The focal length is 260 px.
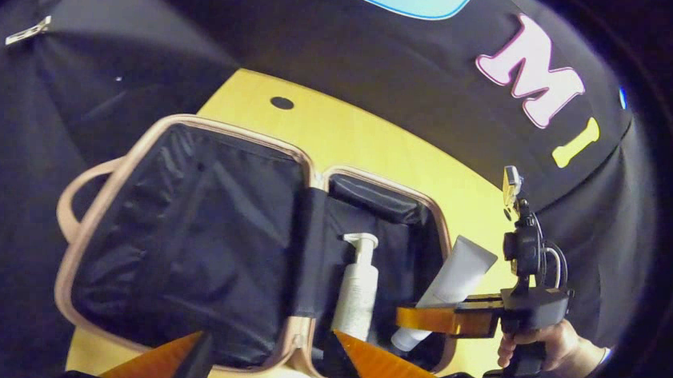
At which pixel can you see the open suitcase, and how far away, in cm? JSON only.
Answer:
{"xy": [149, 140], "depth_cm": 25.0}

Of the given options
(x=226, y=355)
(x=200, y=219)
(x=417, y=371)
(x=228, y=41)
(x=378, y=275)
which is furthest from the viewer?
(x=228, y=41)

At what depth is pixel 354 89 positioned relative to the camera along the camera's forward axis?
1.825ft

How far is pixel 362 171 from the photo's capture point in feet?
1.25

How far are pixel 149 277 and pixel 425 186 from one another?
0.57 meters

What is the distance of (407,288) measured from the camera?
35.0cm

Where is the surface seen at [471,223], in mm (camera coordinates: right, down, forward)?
(362, 86, 604)

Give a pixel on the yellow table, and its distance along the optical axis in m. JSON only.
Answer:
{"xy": [369, 136], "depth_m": 0.598}

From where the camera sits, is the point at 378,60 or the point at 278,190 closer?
the point at 278,190

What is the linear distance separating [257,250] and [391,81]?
1.596 ft

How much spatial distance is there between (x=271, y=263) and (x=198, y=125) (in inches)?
9.28

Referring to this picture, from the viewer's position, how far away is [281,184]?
1.068ft

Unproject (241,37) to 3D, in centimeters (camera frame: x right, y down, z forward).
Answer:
(-17.3, -38.2, 43.8)

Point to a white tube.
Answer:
(458,272)

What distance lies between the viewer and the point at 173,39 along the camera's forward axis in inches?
15.52

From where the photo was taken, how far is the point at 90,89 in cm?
30.5

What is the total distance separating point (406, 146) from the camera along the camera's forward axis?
0.64 m

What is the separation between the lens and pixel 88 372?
0.09m

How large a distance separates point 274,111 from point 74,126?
0.44m

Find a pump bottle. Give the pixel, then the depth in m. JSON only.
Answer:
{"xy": [358, 288], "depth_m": 0.286}

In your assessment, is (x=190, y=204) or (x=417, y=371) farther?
(x=190, y=204)
